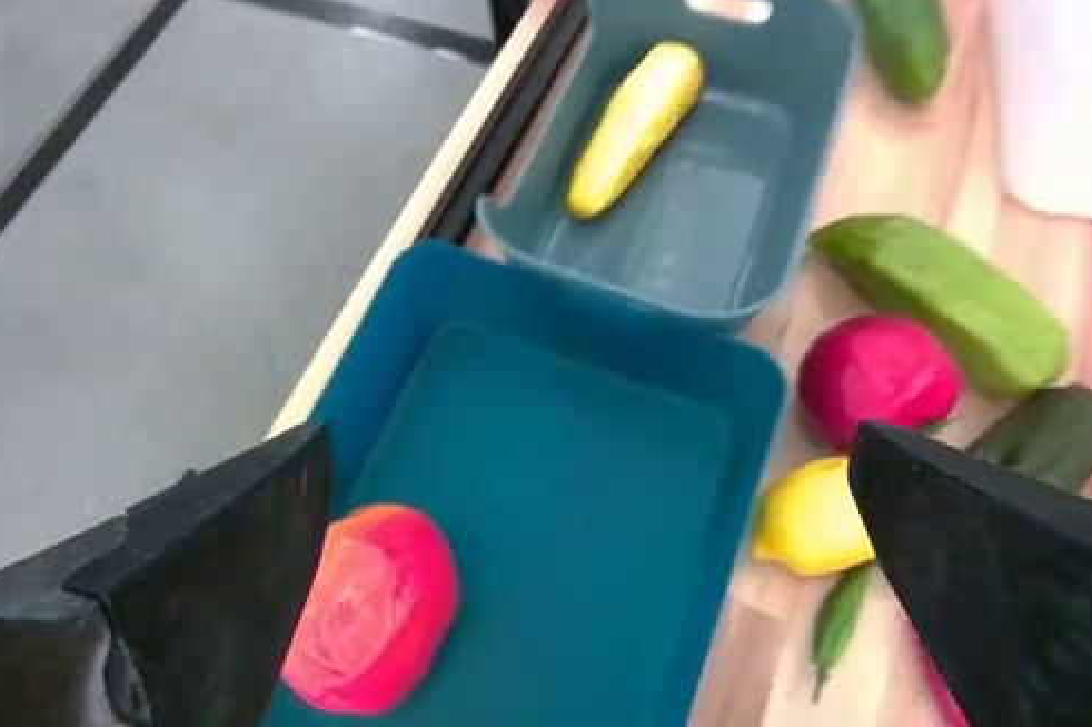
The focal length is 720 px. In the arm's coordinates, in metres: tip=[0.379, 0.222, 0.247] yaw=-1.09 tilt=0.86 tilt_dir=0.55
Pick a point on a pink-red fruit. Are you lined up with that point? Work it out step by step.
Pink-red fruit: at (372, 608)
Going straight down, the gripper lands at: (600, 639)
Gap right in the picture ≈ -0.084 m
Gap up in the picture ≈ 0.005 m
Picture right, in the arm's axes = (cos(yaw), sin(yaw)) = (cos(-1.09), sin(-1.09)) = (0.462, -0.887)
Picture up, in the arm's axes = (-sin(yaw), cos(yaw)) = (0.887, 0.462)
Move = gap right × picture right + gap up × picture up = -0.084 × (0.462, -0.887) + 0.005 × (0.887, 0.462) = (-0.034, 0.077) m
New position = tip + move = (0.379, 0.222) + (-0.034, 0.077) = (0.345, 0.299) m
Distance to move = √((-0.034)² + 0.077²) = 0.084 m
Lined up (within 0.02 m)? 0.084 ≥ 0.02, so no
